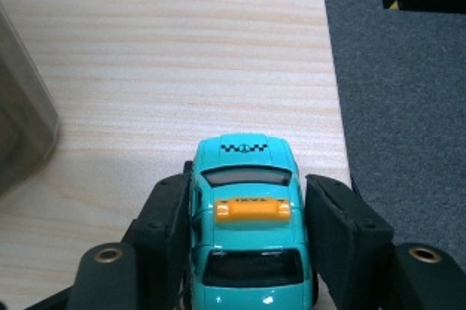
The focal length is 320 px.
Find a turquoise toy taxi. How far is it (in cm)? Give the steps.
Location: (249, 279)
Edge pixels: (191, 235), (305, 235)
Apparent span = 305 − 191 = 114 px
Physical span ≈ 3.0 cm
Distance = focal length × physical span / apparent span = 320 × 3.0 / 114 = 8.4 cm
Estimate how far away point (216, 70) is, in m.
0.15
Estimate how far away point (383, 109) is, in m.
0.92
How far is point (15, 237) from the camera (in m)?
0.12
